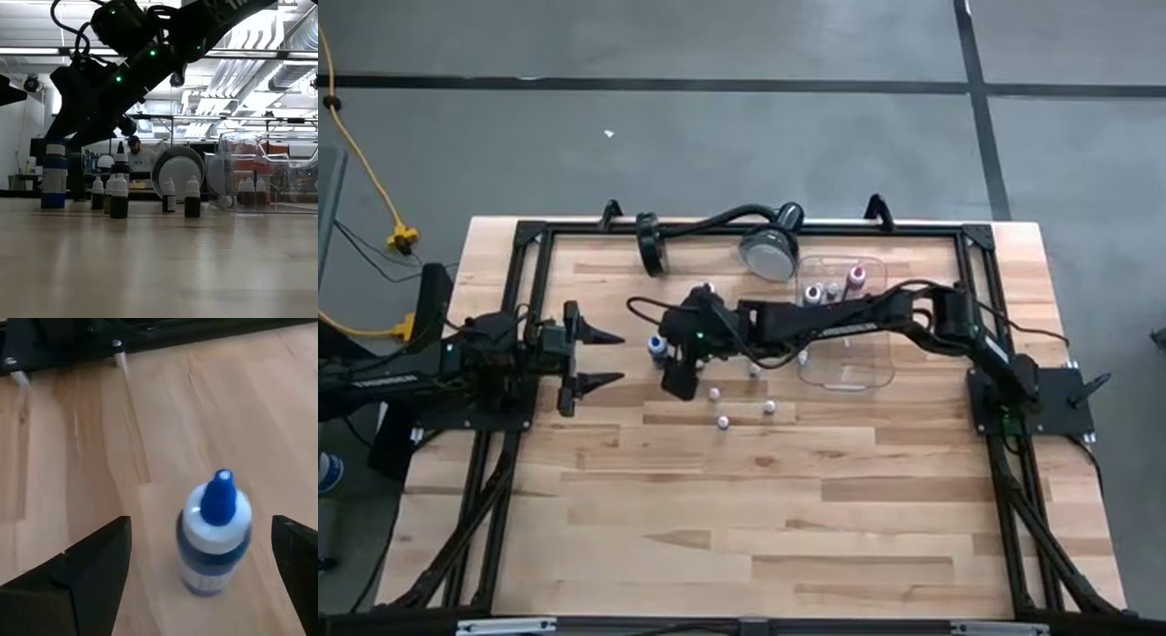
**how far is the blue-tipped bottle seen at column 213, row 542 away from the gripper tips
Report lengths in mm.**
About 9 millimetres.

